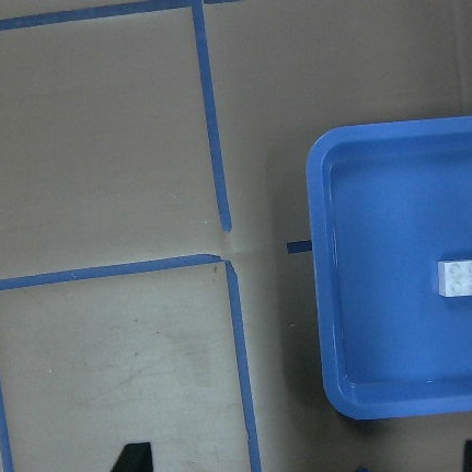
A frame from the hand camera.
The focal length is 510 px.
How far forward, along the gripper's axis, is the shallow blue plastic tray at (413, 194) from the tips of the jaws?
About 13.2 inches.
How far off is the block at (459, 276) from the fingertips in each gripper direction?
Right 6.2 inches, up 0.5 inches, forward 12.3 inches.
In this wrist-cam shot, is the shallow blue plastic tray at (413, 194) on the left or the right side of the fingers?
Right.
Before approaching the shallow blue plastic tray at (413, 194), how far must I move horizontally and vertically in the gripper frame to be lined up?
Right 4.7 inches, up 3.4 inches.
